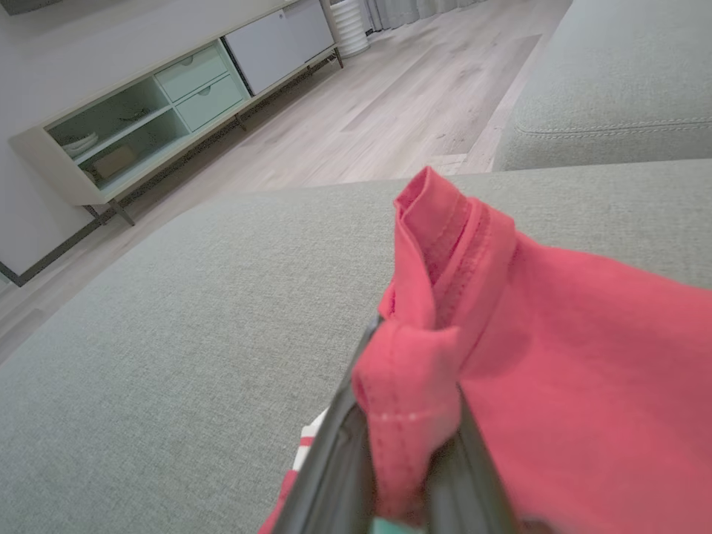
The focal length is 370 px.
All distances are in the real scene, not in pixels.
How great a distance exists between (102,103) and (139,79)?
0.240 meters

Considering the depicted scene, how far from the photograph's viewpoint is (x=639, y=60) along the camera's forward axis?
0.389 metres

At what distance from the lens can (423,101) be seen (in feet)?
5.416

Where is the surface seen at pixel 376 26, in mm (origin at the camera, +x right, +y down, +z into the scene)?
(195, -2200, 3486)

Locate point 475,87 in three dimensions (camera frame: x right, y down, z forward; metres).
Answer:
(0.506, -0.756, 1.550)

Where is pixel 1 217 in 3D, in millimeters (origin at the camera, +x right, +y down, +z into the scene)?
(-1577, -218, 1755)

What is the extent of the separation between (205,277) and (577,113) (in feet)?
1.375

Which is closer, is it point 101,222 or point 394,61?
point 101,222

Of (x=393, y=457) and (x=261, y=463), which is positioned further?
(x=261, y=463)

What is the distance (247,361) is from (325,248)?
0.354 feet

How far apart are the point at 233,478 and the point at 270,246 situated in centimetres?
20.1

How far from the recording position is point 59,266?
5.981 ft

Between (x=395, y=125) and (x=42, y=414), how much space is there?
1.504 metres

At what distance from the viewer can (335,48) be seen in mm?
2730

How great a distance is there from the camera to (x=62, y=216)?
6.320 ft

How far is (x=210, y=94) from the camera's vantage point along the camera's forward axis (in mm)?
2027

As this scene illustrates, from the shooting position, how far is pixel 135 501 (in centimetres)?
18.3

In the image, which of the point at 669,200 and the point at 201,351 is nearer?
the point at 669,200

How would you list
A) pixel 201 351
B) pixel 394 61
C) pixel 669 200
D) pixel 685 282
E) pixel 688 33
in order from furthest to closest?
pixel 394 61, pixel 688 33, pixel 201 351, pixel 669 200, pixel 685 282

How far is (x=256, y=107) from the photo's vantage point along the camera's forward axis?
274.9 centimetres

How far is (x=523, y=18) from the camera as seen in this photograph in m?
2.130

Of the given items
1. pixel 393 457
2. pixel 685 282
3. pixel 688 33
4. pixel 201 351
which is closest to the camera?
pixel 393 457

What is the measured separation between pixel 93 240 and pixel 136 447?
2067mm
